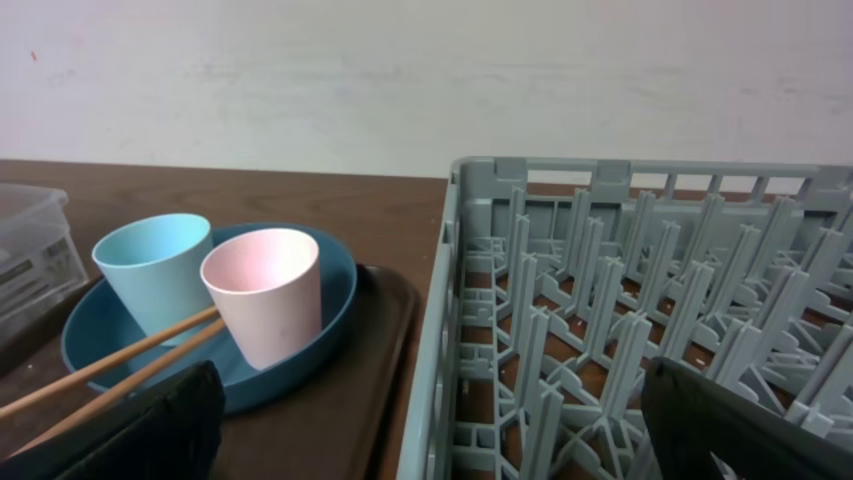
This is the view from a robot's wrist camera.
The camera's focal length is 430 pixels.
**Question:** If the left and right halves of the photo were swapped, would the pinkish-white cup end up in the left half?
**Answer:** No.

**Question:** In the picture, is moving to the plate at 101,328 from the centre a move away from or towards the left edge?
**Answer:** Towards.

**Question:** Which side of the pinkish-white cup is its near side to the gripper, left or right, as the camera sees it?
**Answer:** Right.

